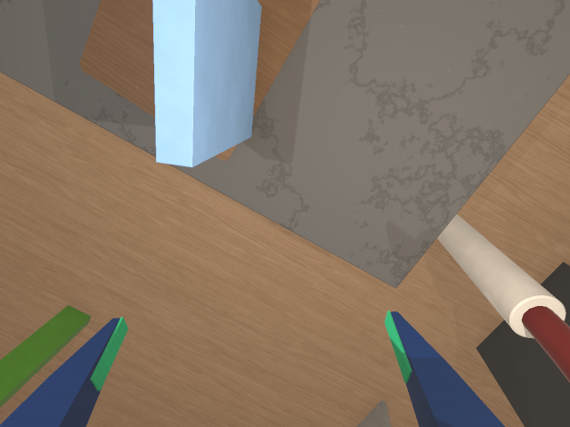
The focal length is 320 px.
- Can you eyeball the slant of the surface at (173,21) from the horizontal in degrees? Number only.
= 0
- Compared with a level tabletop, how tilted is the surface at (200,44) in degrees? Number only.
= 90
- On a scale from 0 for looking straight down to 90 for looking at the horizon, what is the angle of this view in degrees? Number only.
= 20
